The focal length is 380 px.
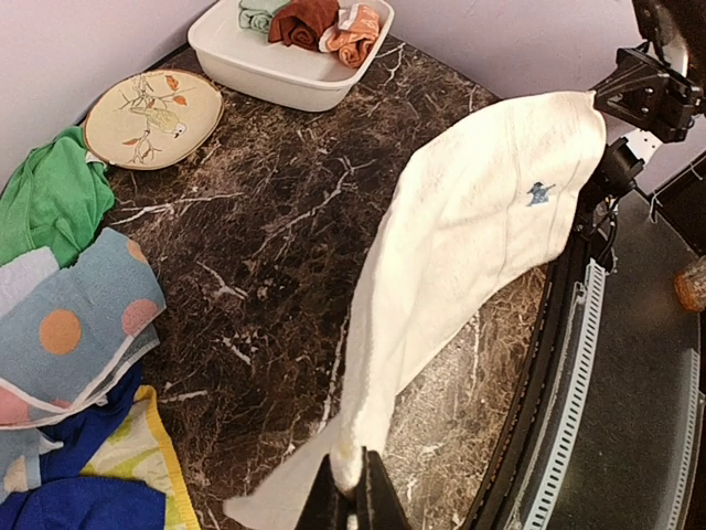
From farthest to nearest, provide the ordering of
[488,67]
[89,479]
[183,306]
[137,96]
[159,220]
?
[488,67] > [137,96] > [159,220] > [183,306] > [89,479]

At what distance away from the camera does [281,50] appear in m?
0.586

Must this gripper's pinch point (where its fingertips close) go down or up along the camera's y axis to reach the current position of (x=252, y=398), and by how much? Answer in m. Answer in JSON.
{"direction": "down", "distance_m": 0.079}

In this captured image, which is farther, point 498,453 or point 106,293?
point 498,453

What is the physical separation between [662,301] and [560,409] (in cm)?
40.0

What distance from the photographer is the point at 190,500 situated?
29.9cm

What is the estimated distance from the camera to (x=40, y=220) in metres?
0.343

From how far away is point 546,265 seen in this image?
0.527 meters

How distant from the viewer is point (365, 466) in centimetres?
7.9

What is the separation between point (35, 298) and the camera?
284 millimetres

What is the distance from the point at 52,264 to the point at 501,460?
55.3 centimetres

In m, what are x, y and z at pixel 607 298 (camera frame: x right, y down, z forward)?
(0.445, 0.054, 0.531)

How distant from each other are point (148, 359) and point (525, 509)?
1.548 feet

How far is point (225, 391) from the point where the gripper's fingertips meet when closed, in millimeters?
299

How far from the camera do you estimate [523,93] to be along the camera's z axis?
728 millimetres

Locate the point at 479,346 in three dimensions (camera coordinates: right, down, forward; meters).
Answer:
(0.169, 0.099, 0.444)

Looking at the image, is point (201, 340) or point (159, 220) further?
point (159, 220)

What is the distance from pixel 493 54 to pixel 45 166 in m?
0.846

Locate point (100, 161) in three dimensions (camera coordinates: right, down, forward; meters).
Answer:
(-0.304, -0.131, 0.395)

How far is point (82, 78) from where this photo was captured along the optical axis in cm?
41.6

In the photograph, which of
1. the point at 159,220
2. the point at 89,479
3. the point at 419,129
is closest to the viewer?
the point at 89,479

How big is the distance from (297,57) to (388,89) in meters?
0.169

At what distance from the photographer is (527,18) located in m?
0.586

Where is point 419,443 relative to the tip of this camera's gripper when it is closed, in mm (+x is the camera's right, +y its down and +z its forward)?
(81, 139, 286)

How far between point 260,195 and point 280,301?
0.140m

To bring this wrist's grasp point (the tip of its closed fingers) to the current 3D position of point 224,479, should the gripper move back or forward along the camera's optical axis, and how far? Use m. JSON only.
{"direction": "forward", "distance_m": 0.227}

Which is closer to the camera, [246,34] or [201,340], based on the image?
[201,340]
